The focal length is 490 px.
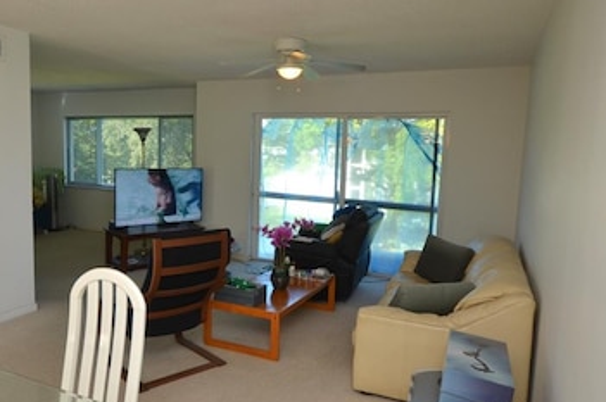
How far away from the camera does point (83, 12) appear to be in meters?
3.10

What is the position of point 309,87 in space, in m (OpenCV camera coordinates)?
(0.05, -1.38, 5.96)

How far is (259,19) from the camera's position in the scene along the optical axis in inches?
131

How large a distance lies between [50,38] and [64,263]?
9.77 feet

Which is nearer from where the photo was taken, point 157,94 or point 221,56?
point 221,56

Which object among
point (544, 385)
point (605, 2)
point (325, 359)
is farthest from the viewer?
point (325, 359)

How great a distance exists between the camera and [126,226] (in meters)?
5.62

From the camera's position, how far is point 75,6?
2.95 meters

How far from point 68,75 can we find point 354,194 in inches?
152

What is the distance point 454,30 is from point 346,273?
2.29m

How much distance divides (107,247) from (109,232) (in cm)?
22

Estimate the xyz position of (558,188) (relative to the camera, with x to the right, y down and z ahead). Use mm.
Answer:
(1170, -58, 2473)

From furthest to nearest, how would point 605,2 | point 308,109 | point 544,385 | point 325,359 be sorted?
point 308,109 > point 325,359 > point 544,385 > point 605,2

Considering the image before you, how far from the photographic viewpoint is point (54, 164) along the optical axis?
797 cm

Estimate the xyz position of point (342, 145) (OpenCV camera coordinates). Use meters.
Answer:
(0.44, -0.67, 5.96)

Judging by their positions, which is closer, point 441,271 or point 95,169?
point 441,271

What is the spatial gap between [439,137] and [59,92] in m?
6.02

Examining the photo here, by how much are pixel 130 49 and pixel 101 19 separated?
1.00 metres

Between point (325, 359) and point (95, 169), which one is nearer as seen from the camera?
point (325, 359)

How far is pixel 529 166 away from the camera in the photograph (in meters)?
4.42

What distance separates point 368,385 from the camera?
3.02 metres

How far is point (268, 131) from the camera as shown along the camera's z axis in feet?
20.7

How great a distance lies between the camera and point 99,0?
286cm
